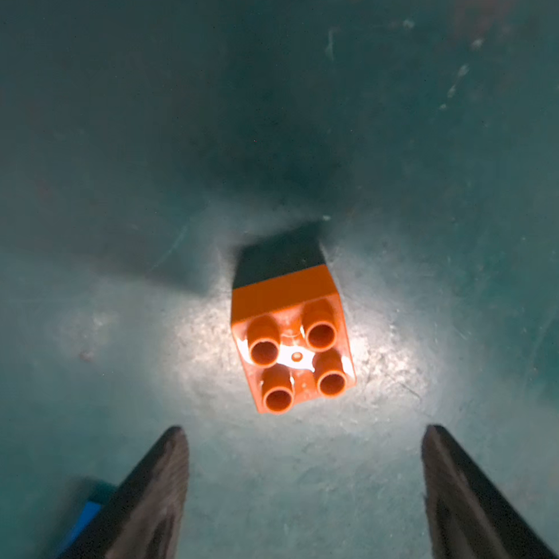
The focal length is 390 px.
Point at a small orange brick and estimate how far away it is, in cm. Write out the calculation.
Pixel: (294, 342)
Endpoints: (239, 356), (346, 326)
Span in the image = √((346 - 239)² + (356 - 326)²) = 111 px
Real span ≈ 3.1 cm
Depth = focal length × real span / span in the image = 390 × 3.1 / 111 = 10.9 cm
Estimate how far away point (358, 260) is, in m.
0.122
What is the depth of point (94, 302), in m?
0.115
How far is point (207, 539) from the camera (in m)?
0.154
